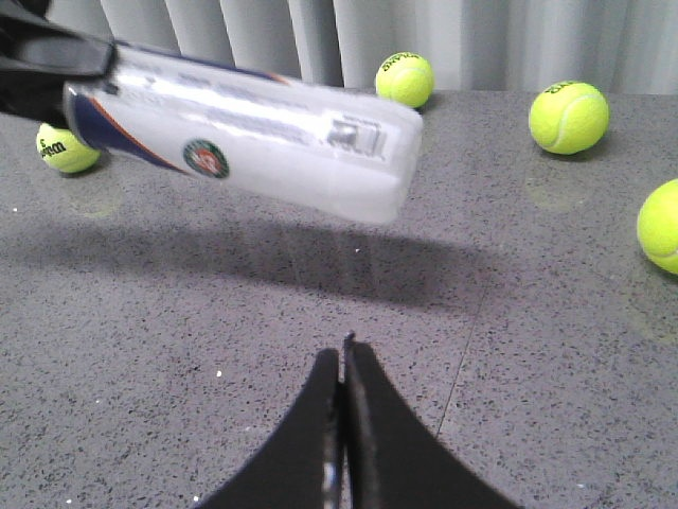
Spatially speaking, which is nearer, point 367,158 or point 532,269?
point 367,158

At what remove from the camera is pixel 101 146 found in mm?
315

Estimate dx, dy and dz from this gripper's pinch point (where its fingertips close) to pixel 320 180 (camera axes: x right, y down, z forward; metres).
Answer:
(-0.011, -0.065, 0.163)

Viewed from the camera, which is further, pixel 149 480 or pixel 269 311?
pixel 269 311

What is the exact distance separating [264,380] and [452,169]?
285 millimetres

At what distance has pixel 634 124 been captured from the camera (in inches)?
20.73

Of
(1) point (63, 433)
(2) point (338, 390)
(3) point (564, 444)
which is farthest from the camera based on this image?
(1) point (63, 433)

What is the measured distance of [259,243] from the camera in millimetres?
454

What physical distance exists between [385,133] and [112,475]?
0.792 ft

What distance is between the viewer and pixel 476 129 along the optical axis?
0.56 meters

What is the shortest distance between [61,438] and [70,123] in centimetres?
18.9

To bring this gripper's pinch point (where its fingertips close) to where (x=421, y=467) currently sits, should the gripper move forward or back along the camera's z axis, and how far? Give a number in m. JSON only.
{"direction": "back", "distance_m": 0.047}

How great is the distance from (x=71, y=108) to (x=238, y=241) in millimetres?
188

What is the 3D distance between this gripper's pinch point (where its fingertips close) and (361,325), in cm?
24.3

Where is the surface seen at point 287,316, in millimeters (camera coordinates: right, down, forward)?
(-34, 53, 375)

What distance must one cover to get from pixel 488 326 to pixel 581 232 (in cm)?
12.4

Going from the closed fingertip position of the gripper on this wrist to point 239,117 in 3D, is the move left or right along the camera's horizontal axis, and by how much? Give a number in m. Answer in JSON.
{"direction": "left", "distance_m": 0.055}

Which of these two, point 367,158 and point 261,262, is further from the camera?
point 261,262

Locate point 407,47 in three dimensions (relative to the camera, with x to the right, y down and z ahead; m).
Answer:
(0.093, -0.252, 0.677)

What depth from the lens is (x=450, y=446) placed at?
0.917 feet

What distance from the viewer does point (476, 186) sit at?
477 mm

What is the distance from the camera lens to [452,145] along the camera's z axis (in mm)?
544

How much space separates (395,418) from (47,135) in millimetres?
618

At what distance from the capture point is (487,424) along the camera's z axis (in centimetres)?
28.7

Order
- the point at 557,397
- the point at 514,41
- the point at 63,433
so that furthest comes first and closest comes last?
the point at 514,41 → the point at 63,433 → the point at 557,397

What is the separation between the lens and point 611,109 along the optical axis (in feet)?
1.83

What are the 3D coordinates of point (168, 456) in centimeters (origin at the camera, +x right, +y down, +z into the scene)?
(-9.5, 12.1, 29.9)
